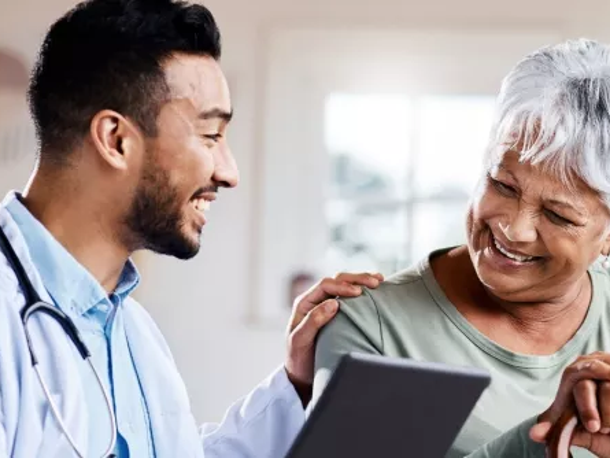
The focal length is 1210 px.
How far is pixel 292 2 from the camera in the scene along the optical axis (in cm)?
427

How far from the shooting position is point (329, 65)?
4296mm

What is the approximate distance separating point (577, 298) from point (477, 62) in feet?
8.42

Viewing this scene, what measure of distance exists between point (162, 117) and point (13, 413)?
418mm

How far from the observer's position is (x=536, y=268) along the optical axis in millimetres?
1692

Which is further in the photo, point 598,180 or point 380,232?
point 380,232

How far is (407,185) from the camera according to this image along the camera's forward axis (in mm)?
4351

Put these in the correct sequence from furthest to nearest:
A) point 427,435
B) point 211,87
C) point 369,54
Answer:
point 369,54
point 211,87
point 427,435

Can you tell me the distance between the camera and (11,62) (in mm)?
4400

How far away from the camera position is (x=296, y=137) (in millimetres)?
4283

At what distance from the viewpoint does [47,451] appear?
1.36 metres

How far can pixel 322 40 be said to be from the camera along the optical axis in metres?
4.27

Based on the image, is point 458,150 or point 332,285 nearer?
point 332,285

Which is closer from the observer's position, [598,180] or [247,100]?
[598,180]

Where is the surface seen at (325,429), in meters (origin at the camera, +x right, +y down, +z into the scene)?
(0.02, 0.19, 1.16)

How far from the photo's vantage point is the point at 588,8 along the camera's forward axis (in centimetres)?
419

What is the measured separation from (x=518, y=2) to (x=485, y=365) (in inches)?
109

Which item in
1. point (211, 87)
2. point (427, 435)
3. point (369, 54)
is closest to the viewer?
point (427, 435)

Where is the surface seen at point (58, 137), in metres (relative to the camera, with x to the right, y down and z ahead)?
(-0.30, -0.11, 1.50)

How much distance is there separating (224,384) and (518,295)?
2.71 metres

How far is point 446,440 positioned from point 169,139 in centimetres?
54

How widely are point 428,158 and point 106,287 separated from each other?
9.45 feet

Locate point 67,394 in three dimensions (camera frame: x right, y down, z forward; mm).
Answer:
(-271, 189, 1387)
